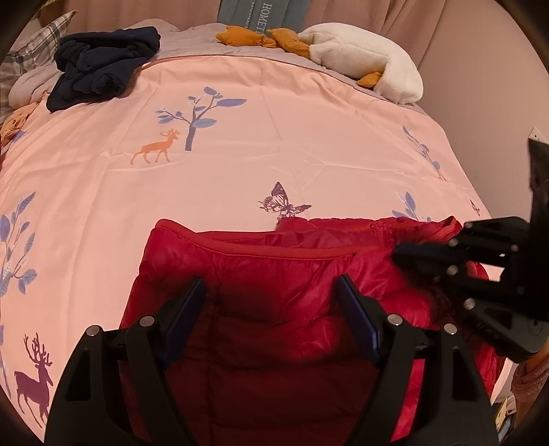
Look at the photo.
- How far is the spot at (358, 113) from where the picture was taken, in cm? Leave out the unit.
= 46.1
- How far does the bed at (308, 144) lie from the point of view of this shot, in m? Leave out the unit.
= 0.316
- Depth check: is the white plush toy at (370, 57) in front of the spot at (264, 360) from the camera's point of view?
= No.
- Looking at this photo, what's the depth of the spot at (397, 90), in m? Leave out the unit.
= 0.494
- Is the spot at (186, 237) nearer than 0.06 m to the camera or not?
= No.
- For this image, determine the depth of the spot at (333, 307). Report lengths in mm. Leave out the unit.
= 112
